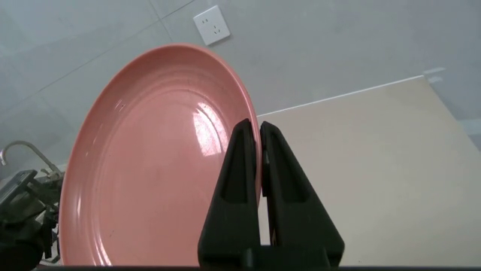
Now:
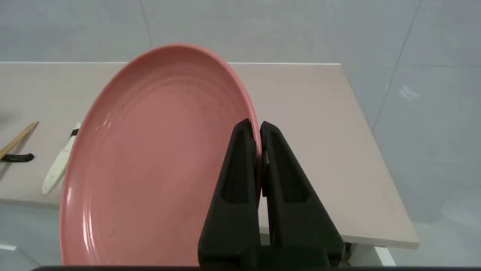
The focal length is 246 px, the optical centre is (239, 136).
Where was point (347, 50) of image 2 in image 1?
[425, 56]
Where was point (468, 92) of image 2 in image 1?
out of view
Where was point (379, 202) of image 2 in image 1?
out of view
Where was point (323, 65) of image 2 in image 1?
[397, 83]
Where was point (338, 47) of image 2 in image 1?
[411, 55]
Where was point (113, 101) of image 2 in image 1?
moved
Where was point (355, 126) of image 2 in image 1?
[463, 170]
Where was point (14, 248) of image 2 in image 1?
out of view
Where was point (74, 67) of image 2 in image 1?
hidden
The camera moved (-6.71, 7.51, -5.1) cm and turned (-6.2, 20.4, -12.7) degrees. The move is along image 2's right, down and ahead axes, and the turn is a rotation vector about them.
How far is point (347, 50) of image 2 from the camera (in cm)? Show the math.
In image 1: (425, 56)
Lens distortion: small
Corrected for the turn = (425, 56) rotated by (6.2, -20.4, 12.7) degrees = (329, 71)
Parallax in y = 71 - 50 = 21 px
Pixels from centre = 71 - 136 = -65 px
Depth = (focal length · move down - pixels from centre · move ahead) / parallax = (246 · 7.51 - (-65) · (-5.1)) / 21 = (1847.46 - 331.5) / 21 = 1515.96 / 21 = 72.2 cm
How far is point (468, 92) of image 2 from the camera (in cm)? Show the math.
In image 1: out of view, so can't triangulate
Depth by eye ≈ 75.7 cm
